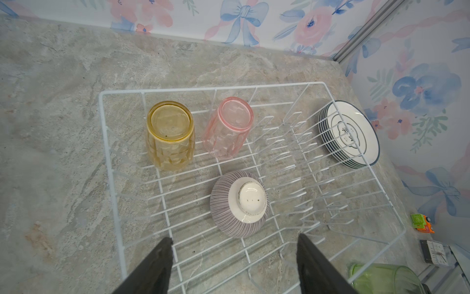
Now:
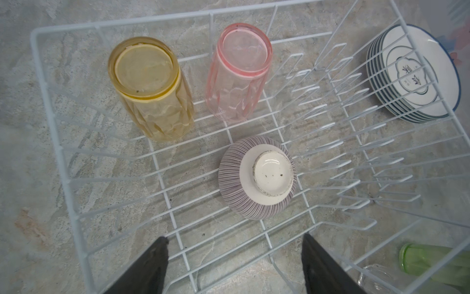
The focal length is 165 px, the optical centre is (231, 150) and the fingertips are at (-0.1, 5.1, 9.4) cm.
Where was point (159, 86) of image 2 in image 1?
[179, 133]
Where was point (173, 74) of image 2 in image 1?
[189, 126]
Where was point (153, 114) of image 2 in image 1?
[170, 150]
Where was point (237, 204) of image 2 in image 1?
[225, 222]
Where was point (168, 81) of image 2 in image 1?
[186, 130]
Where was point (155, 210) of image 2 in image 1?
[154, 228]
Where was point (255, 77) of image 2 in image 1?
[242, 131]
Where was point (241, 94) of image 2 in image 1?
[232, 139]
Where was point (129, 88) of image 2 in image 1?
[159, 133]
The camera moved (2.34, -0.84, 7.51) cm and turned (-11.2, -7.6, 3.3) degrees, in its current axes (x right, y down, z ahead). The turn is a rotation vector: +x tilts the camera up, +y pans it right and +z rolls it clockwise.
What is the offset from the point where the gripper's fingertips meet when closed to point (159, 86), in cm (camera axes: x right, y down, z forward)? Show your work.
Same point in image 1: (179, 133)
Lens distortion: small
Without the rotation = (179, 133) rotated by (11.2, 7.6, -3.3) degrees = (199, 103)
Disparity in x = 199 - 159 = 40 px
Pixels from centre = 199 - 231 = -32 px
Depth = (focal length * move right - pixels from centre * move ahead) / disparity = (165 * 2.34 - (-32) * 7.51) / 40 = (386.1 - (-240.32)) / 40 = 626.42 / 40 = 15.7 cm
Right of the camera ≈ -6.9 cm
Down from the camera ≈ -5.7 cm
Offset = (right, down, depth) - fingertips = (-6.9, -5.7, 15.7) - (-0.1, 5.1, 9.4) = (-6.8, -10.8, 6.3) cm
Between the fingers? no
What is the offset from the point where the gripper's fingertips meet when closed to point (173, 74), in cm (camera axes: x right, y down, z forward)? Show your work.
Same point in image 1: (189, 126)
Lens distortion: small
Without the rotation = (189, 126) rotated by (11.2, 7.6, -3.3) degrees = (208, 95)
Disparity in x = 208 - 173 = 35 px
Pixels from centre = 208 - 231 = -23 px
Depth = (focal length * move right - pixels from centre * move ahead) / disparity = (165 * 2.34 - (-23) * 7.51) / 35 = (386.1 - (-172.73)) / 35 = 558.83 / 35 = 16.0 cm
Right of the camera ≈ -5.6 cm
Down from the camera ≈ -6.9 cm
Offset = (right, down, depth) - fingertips = (-5.6, -6.9, 16.0) - (-0.1, 5.1, 9.4) = (-5.5, -12.0, 6.6) cm
Between the fingers? no
